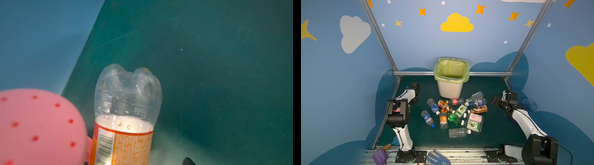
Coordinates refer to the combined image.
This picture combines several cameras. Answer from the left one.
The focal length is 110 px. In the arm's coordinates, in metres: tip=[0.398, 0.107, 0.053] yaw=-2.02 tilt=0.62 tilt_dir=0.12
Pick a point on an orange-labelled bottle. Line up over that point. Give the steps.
Orange-labelled bottle: at (123, 147)
Going straight down, the gripper lands at: (133, 163)
Gap right in the image ≈ -0.004 m
Gap up in the image ≈ 0.016 m
Image right, in the arm's axes = (cos(yaw), sin(yaw)) = (cos(-2.02), sin(-2.02)) = (-0.434, -0.901)
Image up, in the arm's axes = (-sin(yaw), cos(yaw)) = (0.901, -0.434)
Move = gap right × image right + gap up × image up = -0.004 × (-0.434, -0.901) + 0.016 × (0.901, -0.434) = (0.016, -0.003) m
Goal = tip + move = (0.398, 0.107) + (0.016, -0.003) = (0.414, 0.104) m
Length of the move = √(0.016² + (-0.003)²) = 0.016 m
Already lined up (within 0.02 m)? 0.016 < 0.02, so yes
